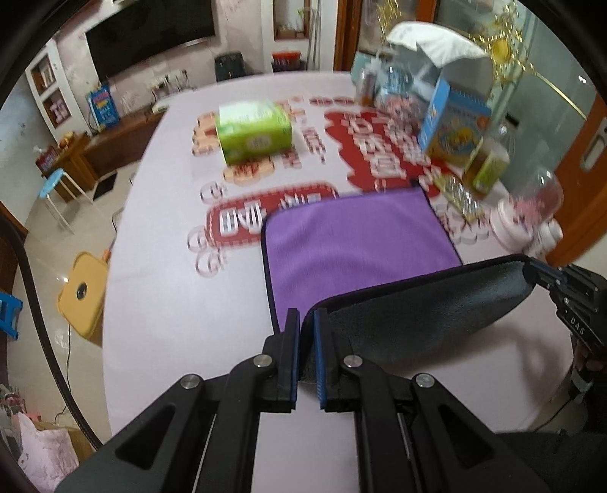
From the lens, the green tissue box seen at (252, 133) is about 367mm away.
From where the picture was taken, the purple towel seen at (353, 243) is about 321mm away.
The point at (151, 365) is at a depth of 236mm.
Of the pair the point at (417, 106) and the point at (500, 255), the one farther out is the point at (417, 106).
The distance of the green tissue box seen at (252, 133) from the point at (417, 106) is about 405mm.
A string stretched from the point at (500, 255) to the purple towel seen at (353, 243) would measure 302mm.
The estimated depth of the point at (408, 246) from the camera is 321mm.
